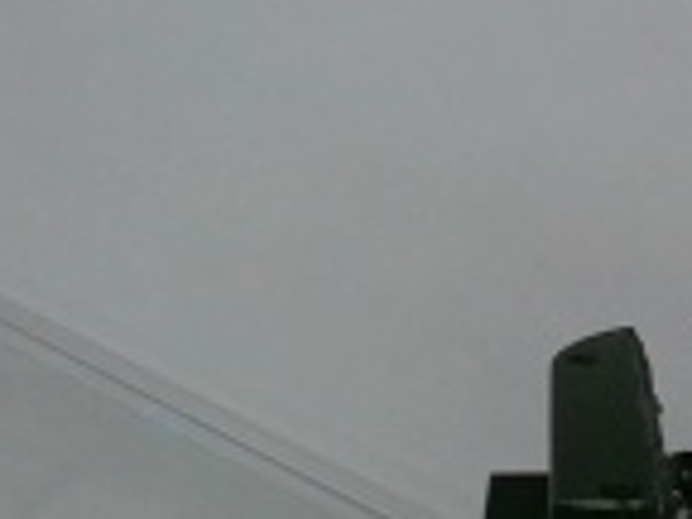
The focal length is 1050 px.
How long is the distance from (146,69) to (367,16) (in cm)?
5.1

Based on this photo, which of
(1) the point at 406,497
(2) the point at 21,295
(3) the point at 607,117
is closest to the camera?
(1) the point at 406,497

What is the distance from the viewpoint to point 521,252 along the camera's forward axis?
0.20m

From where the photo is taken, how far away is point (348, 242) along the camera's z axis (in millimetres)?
204

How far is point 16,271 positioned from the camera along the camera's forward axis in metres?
0.20

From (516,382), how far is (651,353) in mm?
26

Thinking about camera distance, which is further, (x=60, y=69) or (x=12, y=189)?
(x=60, y=69)

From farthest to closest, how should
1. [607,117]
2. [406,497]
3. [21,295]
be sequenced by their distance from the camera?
[607,117]
[21,295]
[406,497]

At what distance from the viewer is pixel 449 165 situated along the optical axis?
0.716 ft

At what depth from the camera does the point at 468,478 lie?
0.17 m

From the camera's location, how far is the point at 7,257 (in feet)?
0.67

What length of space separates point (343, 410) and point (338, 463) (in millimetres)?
11

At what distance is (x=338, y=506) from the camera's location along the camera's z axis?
16.5 centimetres

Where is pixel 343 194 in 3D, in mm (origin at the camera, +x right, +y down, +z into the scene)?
(0, -13, 213)

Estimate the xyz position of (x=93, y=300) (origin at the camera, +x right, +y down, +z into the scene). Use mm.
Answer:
(-42, 8, 197)

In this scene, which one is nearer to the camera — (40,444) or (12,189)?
(40,444)

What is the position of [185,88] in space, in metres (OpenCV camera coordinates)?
(-0.032, -0.035, 0.235)

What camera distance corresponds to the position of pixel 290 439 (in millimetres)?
175

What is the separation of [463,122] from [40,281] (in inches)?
3.49

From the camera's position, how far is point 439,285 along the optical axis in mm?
196

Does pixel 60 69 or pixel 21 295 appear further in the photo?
pixel 60 69

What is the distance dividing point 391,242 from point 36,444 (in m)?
0.07
